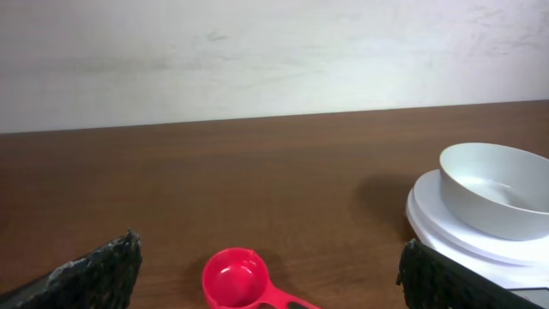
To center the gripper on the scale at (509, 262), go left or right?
right
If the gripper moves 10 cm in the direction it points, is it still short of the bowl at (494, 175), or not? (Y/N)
Y
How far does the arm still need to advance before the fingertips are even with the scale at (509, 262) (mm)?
roughly 113 mm
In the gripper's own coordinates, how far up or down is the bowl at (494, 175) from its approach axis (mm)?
down by 91 mm
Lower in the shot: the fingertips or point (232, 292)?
point (232, 292)
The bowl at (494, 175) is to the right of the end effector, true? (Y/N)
Y
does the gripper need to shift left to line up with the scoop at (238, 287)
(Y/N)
Y
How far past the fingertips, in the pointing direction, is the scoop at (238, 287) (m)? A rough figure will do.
roughly 0.11 m
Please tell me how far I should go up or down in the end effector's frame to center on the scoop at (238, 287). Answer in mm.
down by 155 mm
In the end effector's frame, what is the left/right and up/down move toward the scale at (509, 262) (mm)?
right by 215 mm and down by 127 mm
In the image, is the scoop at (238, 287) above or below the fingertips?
below
